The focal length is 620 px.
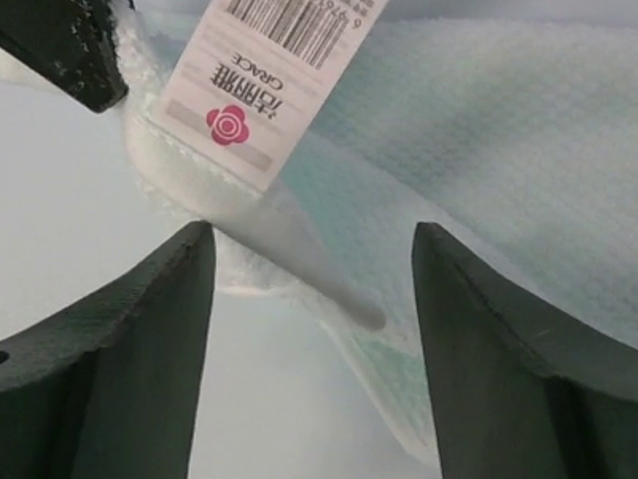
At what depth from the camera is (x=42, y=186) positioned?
0.973ft

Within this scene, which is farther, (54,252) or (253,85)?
(54,252)

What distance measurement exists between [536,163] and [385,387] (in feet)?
0.298

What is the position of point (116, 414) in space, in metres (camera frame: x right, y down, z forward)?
(-0.033, 0.028, 0.100)

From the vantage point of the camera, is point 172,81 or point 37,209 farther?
point 37,209

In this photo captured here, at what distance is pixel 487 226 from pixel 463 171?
0.021 metres

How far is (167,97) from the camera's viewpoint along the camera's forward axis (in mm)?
142

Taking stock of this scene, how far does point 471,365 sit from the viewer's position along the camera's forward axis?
0.106 meters

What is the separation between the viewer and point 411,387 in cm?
21.1

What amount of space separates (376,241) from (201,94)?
9.3cm

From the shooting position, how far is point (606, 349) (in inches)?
3.37

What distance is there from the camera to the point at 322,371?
23.1 cm

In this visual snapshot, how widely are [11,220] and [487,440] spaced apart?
0.270 metres

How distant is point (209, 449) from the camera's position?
0.782 feet

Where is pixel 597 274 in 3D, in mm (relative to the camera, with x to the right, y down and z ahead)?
(85, 11, 189)

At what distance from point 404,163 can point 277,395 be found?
99mm

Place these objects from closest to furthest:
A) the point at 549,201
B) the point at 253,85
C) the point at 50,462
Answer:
the point at 50,462 → the point at 253,85 → the point at 549,201

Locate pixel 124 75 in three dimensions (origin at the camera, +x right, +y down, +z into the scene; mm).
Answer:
(-47, -40, 150)

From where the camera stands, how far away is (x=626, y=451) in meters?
0.057

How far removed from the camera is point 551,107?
20.3 centimetres

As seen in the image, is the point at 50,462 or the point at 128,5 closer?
the point at 50,462

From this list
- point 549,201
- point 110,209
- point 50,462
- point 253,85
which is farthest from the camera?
point 110,209

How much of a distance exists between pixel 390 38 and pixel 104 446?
18.0cm
